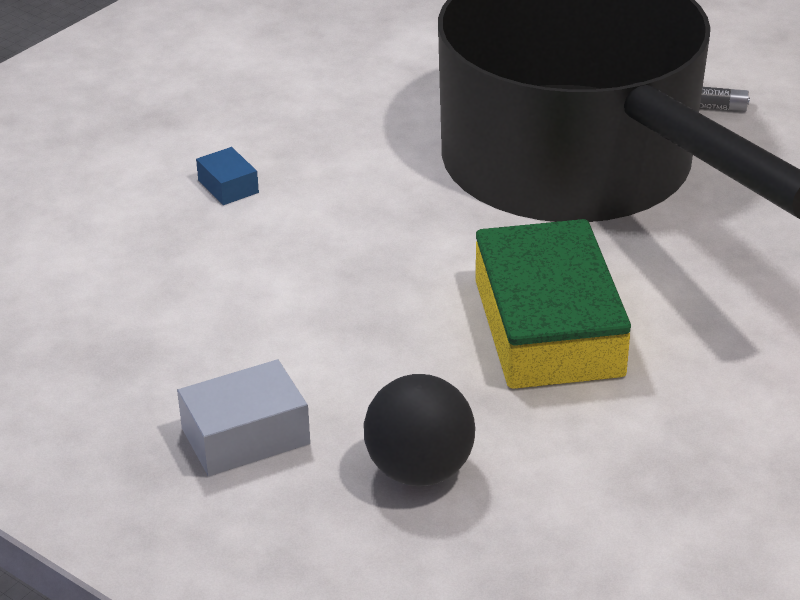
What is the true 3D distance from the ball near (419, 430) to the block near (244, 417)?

3.8 in

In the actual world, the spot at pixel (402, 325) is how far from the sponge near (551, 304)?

3.7 in

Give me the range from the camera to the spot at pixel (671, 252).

40.0 in

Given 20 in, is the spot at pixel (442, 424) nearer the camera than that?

no

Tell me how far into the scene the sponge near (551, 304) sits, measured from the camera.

36.1 in

